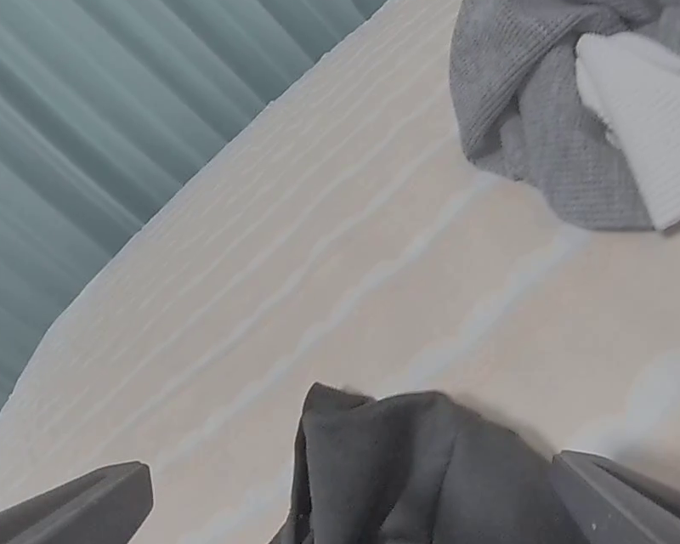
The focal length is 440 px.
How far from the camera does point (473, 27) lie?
21.6cm

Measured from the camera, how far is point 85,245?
1419 mm

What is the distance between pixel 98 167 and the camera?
1289 mm

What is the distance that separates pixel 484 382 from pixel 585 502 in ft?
0.28

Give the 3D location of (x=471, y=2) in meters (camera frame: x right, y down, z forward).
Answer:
(0.076, -0.154, 0.221)

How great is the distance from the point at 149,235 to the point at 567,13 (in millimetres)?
927

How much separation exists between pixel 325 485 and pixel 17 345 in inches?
78.83

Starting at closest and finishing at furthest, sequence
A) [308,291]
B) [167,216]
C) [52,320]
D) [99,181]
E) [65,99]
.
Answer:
[308,291]
[167,216]
[65,99]
[99,181]
[52,320]

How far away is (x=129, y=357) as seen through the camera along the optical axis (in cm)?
46.8

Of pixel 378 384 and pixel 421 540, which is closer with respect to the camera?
pixel 421 540

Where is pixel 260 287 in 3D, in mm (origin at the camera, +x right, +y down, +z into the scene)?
(-64, 13, 349)

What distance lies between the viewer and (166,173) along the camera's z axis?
134.3cm

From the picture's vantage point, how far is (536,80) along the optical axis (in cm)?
18.8

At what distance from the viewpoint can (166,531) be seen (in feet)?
0.74

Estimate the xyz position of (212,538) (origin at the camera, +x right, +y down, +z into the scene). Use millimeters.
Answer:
(-65, 136, 202)

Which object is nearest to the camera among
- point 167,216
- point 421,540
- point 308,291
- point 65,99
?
point 421,540

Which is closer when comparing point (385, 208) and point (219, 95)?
point (385, 208)

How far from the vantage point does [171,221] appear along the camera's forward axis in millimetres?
836

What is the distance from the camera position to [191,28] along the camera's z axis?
44.33 inches

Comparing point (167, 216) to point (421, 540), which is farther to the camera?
point (167, 216)

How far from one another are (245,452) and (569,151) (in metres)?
0.22

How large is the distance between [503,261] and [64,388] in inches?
26.24

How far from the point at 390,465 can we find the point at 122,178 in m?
1.43
